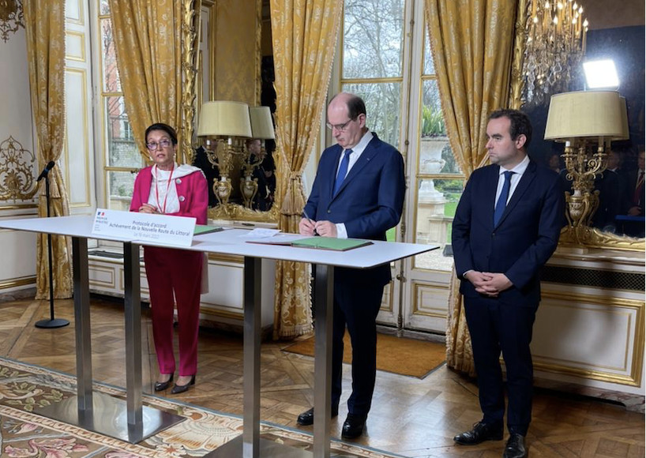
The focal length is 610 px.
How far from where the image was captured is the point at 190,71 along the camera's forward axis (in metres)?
4.68

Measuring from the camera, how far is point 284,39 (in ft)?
13.7

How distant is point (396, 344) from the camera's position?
4.35 metres

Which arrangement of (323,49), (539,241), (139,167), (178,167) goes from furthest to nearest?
(139,167) > (323,49) > (178,167) > (539,241)

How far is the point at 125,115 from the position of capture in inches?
219

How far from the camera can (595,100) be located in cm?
309

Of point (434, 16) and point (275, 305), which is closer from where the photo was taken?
point (434, 16)

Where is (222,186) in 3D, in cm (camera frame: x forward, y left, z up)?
(466, 77, 32)

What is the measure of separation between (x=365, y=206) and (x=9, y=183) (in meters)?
4.05

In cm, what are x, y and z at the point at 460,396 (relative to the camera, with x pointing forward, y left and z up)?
(339, -77, -93)

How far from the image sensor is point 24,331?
452 cm

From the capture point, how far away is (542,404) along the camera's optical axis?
10.8ft

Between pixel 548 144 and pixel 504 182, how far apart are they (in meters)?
1.09

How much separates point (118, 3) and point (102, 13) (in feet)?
2.83

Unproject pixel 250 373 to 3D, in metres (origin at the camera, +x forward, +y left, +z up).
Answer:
(2.48, 0.29, -0.59)

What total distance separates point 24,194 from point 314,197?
371cm

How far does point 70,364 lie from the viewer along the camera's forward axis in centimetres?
381

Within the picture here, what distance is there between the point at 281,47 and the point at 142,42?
1.26m

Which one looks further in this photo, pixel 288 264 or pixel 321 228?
pixel 288 264

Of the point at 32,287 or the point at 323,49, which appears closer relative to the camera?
the point at 323,49

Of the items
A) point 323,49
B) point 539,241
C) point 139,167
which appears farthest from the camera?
point 139,167

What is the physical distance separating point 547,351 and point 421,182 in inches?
60.4

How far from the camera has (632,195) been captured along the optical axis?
11.2ft
